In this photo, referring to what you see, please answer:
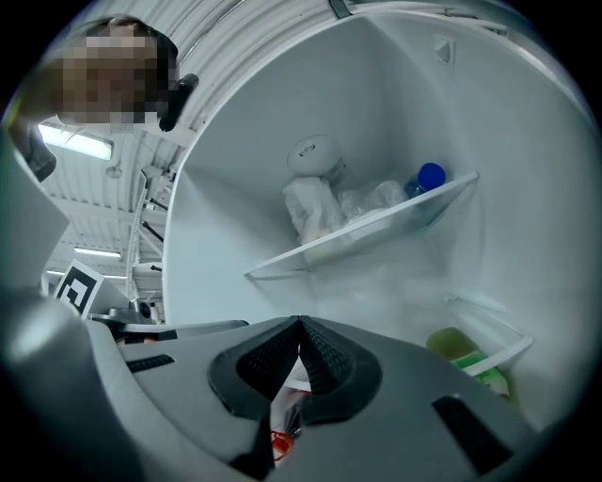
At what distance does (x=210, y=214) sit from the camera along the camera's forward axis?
26.1 cm

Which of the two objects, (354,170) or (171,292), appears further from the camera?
(354,170)

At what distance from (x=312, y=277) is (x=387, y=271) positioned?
0.830ft

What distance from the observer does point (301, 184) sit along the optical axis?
315mm

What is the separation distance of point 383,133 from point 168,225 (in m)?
0.471

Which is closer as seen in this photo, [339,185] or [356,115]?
[356,115]

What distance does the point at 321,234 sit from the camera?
321mm

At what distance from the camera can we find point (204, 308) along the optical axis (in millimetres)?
191

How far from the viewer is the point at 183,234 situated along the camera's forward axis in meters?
0.204

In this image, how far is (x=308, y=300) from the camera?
0.443 m

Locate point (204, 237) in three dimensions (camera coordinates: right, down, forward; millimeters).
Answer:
(-179, -10, 236)

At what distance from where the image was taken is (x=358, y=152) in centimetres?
30.6

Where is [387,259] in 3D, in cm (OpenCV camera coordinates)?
(26.0, 4.9, 39.1)

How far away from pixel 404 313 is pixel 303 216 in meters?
0.398

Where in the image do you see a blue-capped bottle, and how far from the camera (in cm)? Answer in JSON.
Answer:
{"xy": [428, 180], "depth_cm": 16.4}

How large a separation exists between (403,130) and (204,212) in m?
0.434

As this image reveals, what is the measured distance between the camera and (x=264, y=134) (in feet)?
0.743

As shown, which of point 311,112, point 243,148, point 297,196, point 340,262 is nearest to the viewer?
point 311,112
